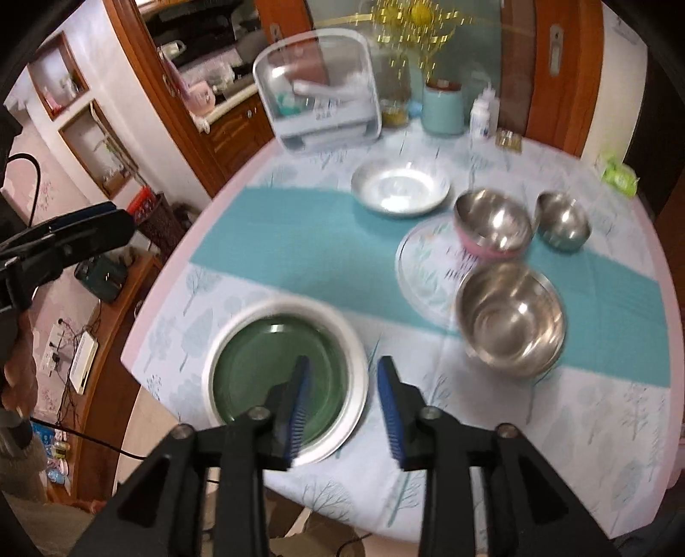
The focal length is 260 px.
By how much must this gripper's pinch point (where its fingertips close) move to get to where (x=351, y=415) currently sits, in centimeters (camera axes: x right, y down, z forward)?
(0.8, 9.4, 13.3)

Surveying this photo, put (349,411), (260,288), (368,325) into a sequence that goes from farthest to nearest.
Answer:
(260,288) → (368,325) → (349,411)

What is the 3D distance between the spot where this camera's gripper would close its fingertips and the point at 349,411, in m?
0.163

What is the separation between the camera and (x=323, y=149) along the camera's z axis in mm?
563

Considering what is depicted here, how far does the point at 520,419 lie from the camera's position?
23.0 cm

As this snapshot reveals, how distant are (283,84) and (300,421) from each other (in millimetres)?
618

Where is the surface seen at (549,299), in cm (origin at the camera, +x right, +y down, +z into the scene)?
(25.4, 0.5, 24.9)

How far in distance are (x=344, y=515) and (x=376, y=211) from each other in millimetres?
445

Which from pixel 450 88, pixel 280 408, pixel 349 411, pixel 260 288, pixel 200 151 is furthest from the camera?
pixel 200 151

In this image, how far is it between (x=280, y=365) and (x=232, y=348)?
0.076m

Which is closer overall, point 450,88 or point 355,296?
point 355,296

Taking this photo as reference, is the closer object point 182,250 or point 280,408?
point 280,408

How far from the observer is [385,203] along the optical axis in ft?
1.414

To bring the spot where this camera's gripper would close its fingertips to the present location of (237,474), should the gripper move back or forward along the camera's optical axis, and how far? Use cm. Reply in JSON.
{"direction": "back", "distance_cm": 8.0}

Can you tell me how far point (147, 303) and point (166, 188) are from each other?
1320 mm

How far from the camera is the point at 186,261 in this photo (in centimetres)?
47.0

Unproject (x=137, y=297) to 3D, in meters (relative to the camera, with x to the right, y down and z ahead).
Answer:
(-1.102, 0.011, 1.079)

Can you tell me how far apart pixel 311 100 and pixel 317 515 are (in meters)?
0.712

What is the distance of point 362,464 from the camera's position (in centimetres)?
24.7

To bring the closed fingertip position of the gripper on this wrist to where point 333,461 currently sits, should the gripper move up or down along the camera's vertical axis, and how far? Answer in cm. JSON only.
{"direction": "down", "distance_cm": 15.2}

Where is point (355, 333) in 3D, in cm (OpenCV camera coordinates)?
(1.6, 4.9, 32.7)

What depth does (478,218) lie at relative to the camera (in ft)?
1.089

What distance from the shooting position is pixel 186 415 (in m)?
0.308

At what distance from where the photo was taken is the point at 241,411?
0.965ft

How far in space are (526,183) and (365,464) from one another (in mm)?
569

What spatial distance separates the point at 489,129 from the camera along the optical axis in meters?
0.476

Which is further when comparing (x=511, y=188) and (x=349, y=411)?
(x=511, y=188)
